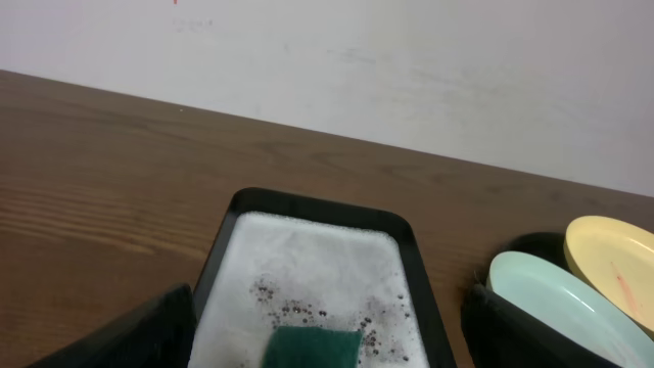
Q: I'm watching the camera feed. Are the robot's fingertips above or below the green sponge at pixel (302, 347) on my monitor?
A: Above
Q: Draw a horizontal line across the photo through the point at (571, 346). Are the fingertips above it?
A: Yes
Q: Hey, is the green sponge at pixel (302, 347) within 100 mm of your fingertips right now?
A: No
